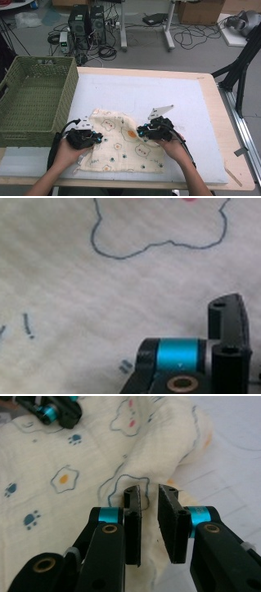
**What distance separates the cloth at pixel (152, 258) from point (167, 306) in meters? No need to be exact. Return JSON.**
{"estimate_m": 0.02}

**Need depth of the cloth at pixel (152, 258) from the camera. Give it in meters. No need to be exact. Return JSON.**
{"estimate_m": 0.14}

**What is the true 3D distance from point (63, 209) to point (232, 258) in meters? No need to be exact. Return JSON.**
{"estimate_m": 0.06}

